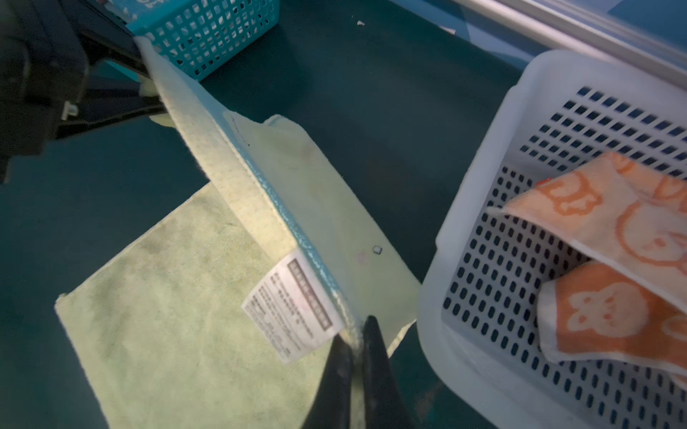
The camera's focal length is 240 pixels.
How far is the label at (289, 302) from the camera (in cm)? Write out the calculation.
Physical span ≈ 3.1 cm
Edges: (267, 273), (321, 344)
Span in the image = sqrt((321 - 267)^2 + (344 - 273)^2) = 89 px
Distance = focal length * physical span / span in the image = 240 * 3.1 / 89 = 8.4 cm
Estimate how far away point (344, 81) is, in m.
0.321
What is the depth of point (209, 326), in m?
0.226
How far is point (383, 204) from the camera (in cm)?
26.6
